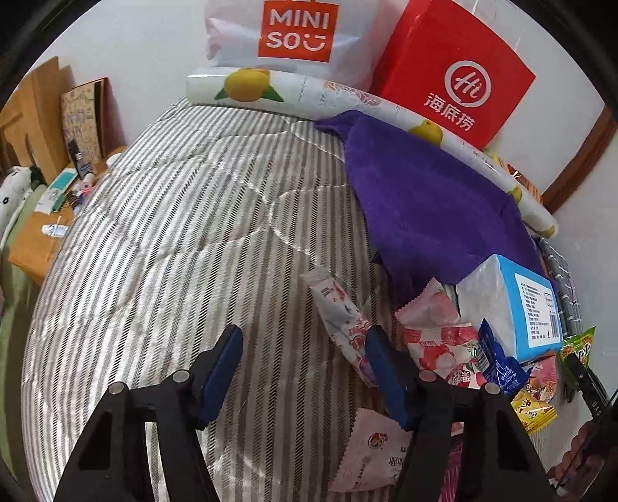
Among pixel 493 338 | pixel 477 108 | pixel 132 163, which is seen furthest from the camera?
pixel 477 108

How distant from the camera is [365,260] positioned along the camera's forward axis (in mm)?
181

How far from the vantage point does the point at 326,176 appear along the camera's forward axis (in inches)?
8.65

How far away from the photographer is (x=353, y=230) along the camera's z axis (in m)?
0.194

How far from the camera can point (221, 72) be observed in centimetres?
20.3

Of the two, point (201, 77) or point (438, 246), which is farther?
point (201, 77)

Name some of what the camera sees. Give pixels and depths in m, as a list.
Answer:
- pink peach packet [433, 309]: 0.142 m
- small blue packet [498, 359]: 0.107 m
- pale pink packet [371, 452]: 0.094 m

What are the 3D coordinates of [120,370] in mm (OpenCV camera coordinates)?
(-106, 59, 96)

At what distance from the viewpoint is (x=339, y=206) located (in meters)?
0.204

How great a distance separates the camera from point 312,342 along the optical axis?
0.139 m

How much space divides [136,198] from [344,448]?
234 mm

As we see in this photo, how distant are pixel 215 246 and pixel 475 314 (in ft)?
0.691

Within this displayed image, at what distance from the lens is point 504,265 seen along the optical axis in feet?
0.459

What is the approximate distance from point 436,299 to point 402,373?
0.299ft

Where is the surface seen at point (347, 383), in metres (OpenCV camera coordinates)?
(0.026, 0.070, 0.131)

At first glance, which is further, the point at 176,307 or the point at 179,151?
the point at 179,151

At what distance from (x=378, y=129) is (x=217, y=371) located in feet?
0.992

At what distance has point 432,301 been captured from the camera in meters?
0.146
